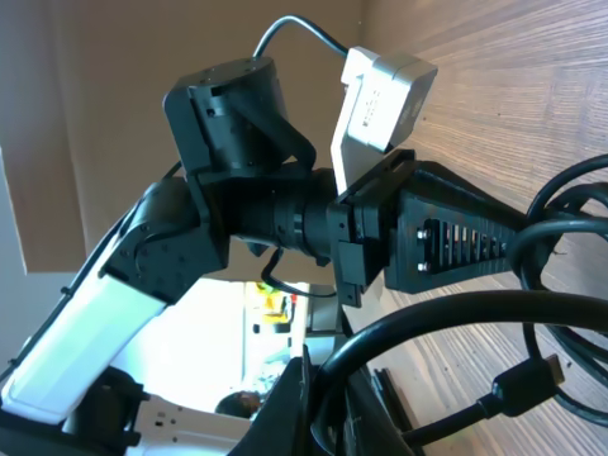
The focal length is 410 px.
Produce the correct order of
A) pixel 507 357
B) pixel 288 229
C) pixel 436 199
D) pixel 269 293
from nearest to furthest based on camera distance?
pixel 436 199 < pixel 288 229 < pixel 507 357 < pixel 269 293

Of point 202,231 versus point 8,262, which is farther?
point 8,262

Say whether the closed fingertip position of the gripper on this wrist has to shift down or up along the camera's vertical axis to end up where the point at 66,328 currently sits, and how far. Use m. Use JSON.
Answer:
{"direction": "down", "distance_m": 0.040}

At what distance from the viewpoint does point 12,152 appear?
0.891 metres

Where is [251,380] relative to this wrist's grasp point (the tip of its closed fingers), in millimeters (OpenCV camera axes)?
(-348, 975, 2641)

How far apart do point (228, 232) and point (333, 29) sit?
2.285ft

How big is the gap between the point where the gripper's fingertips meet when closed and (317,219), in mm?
156

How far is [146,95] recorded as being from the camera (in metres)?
0.880

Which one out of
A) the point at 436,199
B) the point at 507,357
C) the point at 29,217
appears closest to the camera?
the point at 436,199

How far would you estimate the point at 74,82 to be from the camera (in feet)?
2.829

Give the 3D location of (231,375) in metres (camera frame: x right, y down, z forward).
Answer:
(-0.482, 0.988, 2.776)

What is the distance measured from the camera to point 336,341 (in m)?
2.691

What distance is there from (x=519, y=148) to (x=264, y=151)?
0.725 feet

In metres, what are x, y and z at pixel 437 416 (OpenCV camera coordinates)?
(0.157, 0.220, 0.471)

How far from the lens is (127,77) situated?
0.866 metres

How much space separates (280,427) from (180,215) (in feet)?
0.731

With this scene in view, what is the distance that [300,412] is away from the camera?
7.1cm

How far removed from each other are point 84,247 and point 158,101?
0.389 metres

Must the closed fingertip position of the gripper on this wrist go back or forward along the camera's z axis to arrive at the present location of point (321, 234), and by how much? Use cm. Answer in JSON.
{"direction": "forward", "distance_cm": 15.1}

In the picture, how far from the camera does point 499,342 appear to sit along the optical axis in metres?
0.357

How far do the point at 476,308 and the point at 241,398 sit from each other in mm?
2681

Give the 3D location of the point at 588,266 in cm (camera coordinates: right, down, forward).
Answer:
(19.0, 2.6, 26.2)

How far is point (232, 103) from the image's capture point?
0.236 meters

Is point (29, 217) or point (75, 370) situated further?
point (29, 217)

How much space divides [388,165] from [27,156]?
0.923 metres

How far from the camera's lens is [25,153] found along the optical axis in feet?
2.945
